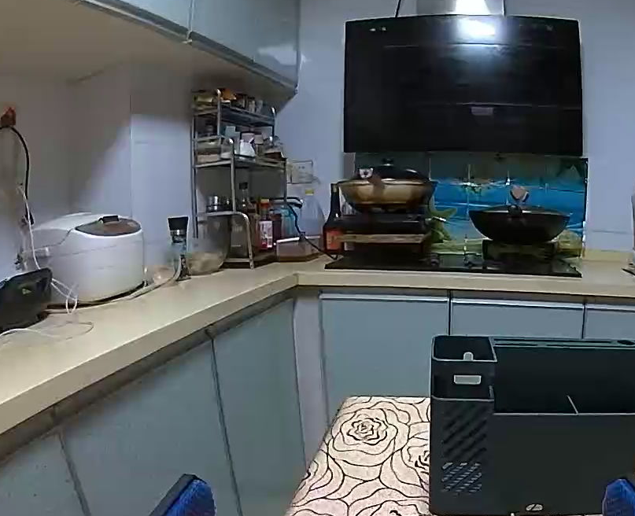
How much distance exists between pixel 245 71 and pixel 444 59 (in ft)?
2.227

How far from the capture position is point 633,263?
1.440 meters

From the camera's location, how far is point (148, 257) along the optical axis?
4.359 feet

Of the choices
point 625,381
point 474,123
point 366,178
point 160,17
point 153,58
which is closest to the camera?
point 625,381

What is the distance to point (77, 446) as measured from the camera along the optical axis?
599 mm

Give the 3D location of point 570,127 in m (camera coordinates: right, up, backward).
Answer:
(0.834, 0.482, -1.468)

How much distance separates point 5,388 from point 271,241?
3.987 ft

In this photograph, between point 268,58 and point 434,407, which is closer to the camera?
point 434,407

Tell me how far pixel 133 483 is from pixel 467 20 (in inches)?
66.36

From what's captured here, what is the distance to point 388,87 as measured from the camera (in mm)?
1661

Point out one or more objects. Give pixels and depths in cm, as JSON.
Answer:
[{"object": "dark grey utensil holder", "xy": [537, 439], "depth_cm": 37.2}, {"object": "counter", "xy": [13, 368], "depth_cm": 61.4}]

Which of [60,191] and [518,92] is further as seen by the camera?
[518,92]

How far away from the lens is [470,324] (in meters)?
1.227

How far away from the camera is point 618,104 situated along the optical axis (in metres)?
1.488

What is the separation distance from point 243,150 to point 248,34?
1.319 ft

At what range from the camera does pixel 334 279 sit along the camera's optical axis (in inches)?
52.85

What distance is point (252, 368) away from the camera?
1.137m

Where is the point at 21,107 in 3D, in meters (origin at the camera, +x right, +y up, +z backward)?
(-0.860, 0.465, -1.163)
